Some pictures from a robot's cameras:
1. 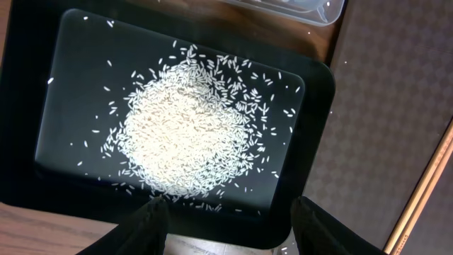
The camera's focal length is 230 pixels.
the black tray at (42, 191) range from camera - 21.2 centimetres
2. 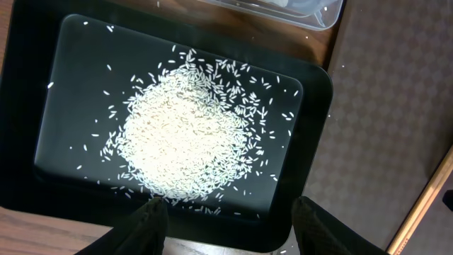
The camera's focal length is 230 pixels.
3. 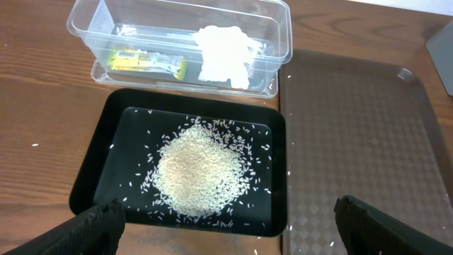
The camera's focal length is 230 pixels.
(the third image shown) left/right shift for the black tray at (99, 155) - 18.3 centimetres to the left
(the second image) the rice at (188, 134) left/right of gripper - left
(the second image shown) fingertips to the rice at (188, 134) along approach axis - 13.9 centimetres
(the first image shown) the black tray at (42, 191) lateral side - left
